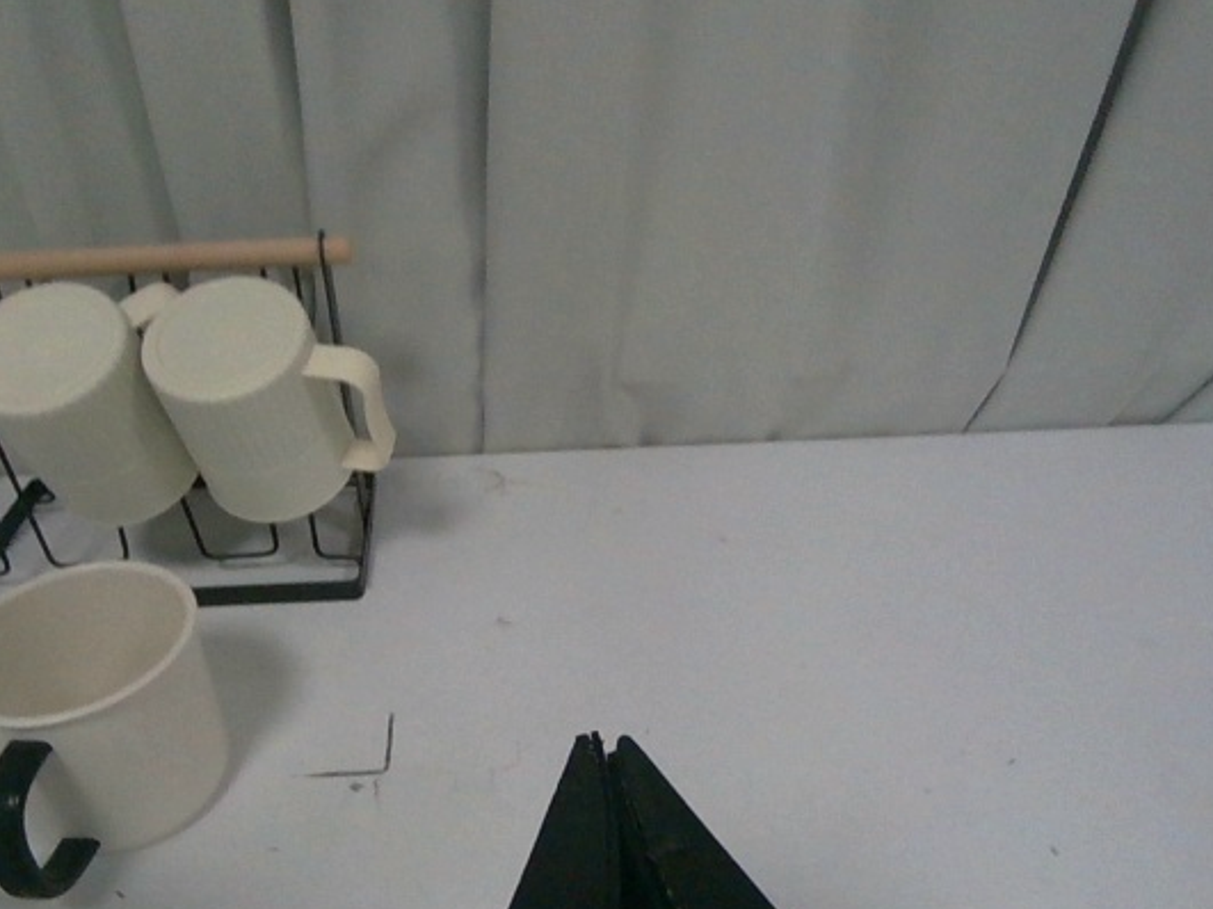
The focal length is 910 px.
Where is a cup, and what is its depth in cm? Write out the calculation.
Pixel: (78, 670)
Opposite edges: (52, 574), (117, 848)
Size in pixels = √((117 - 52)² + (848 - 574)²) = 282 px
Real size ≈ 11.6 cm
Depth = focal length · real size / size in pixels = 910 · 11.6 / 282 = 37.4 cm
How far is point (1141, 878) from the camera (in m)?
0.358
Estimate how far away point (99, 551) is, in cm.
53.7
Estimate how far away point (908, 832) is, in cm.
37.9
